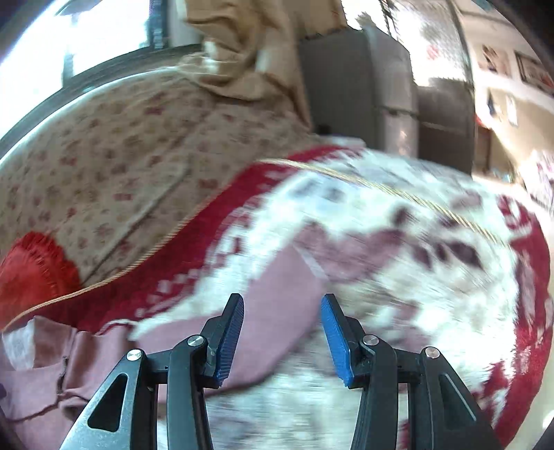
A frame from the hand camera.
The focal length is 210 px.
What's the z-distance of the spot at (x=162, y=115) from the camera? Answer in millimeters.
404 mm
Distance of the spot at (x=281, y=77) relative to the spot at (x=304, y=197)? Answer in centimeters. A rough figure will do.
43 cm
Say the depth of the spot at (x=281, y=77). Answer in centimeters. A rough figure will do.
44 cm
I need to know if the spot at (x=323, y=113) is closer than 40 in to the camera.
yes
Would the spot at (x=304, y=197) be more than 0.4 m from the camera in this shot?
no
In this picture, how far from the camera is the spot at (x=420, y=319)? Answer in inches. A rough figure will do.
5 in
